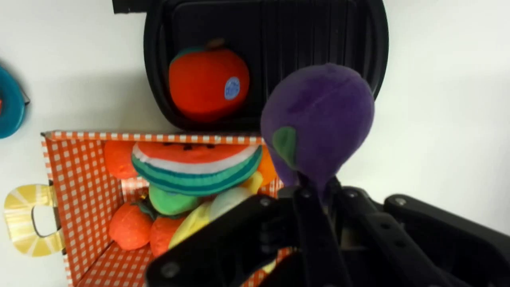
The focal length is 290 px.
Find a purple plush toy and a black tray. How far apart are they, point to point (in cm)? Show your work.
Purple plush toy: at (317, 113), depth ≈ 14.1 cm
Black tray: at (287, 35), depth ≈ 32.7 cm
Difference in the image plane ≈ 10.7 cm
Depth difference = 32.7 - 14.1 = 18.6 cm
Straight-line distance = sqrt(difference in the image plane^2 + depth difference^2) = sqrt(10.7^2 + 18.6^2) = 21.5 cm
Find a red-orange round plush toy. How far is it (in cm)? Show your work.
Position in the image: (208, 72)
Opposite edges: (169, 85), (248, 85)
Size in the image = 248 - 169 = 79 px
True size ≈ 8.1 cm
Depth = focal length * true size / size in the image = 290 * 8.1 / 79 = 29.7 cm
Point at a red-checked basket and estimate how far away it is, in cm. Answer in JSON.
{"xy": [91, 192], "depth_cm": 32.7}
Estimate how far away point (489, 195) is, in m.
0.379
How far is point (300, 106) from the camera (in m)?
0.145
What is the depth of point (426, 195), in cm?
38.3
